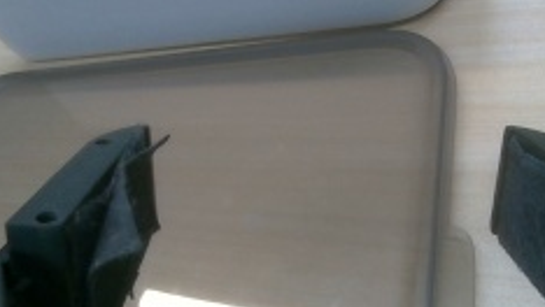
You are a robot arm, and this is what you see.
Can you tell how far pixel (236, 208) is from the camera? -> about 8.0in
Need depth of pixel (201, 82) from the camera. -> about 10.3in
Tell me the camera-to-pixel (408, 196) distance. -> about 7.0in
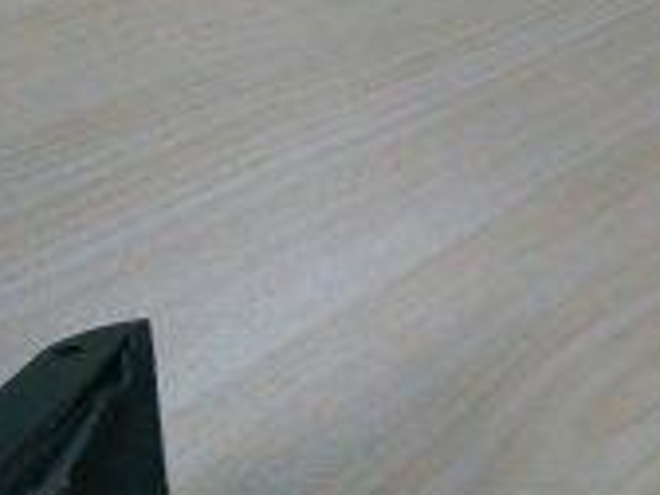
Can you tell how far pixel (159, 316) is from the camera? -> about 5.6in
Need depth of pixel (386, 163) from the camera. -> about 6.8in
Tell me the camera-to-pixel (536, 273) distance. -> about 6.7in
